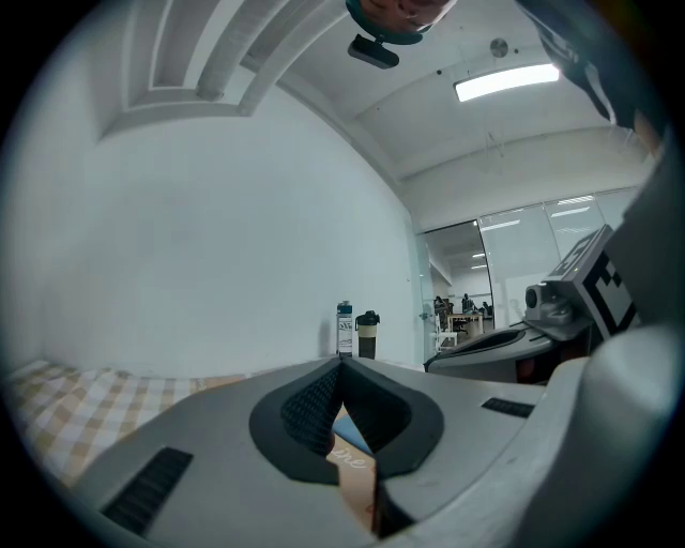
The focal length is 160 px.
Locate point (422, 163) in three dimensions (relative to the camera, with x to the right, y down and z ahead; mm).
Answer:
(1473, -2025, 2447)

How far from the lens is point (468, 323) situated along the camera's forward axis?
3324 mm

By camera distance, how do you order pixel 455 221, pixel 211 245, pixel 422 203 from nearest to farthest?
1. pixel 211 245
2. pixel 455 221
3. pixel 422 203

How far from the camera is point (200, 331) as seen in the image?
1.226 feet

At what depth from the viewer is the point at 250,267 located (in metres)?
0.531

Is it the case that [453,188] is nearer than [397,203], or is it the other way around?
[397,203]

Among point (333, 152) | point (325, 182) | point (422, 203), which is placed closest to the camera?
point (325, 182)

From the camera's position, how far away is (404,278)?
1.668m

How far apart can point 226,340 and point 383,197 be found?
5.978 ft

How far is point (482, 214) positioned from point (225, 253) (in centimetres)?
315.6

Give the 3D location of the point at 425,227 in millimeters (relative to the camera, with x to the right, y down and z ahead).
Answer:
(1464, -803, 2591)

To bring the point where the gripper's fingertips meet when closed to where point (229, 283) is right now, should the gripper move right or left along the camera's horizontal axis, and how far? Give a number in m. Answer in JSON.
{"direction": "left", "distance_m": 0.377}

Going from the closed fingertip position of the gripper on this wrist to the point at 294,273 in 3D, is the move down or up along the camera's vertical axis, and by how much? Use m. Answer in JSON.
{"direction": "up", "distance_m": 0.052}

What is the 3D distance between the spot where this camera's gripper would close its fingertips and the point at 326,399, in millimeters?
40

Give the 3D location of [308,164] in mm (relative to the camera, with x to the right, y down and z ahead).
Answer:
(-196, -643, 835)

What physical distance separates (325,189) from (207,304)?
0.854 metres

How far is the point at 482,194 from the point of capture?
6.540ft

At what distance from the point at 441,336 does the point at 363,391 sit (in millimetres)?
3878

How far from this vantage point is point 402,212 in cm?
214.9

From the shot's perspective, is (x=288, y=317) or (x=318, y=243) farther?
(x=318, y=243)

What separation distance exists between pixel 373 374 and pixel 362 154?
8.021 ft

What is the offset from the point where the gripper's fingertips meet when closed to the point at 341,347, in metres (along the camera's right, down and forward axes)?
(-0.008, 0.273, 0.558)

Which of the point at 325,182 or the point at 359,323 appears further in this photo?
the point at 325,182

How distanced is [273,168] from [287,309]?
2.122ft

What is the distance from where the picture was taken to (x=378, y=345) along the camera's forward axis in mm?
1078

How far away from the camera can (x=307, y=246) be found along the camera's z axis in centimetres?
74.5

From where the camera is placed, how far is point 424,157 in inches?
93.38
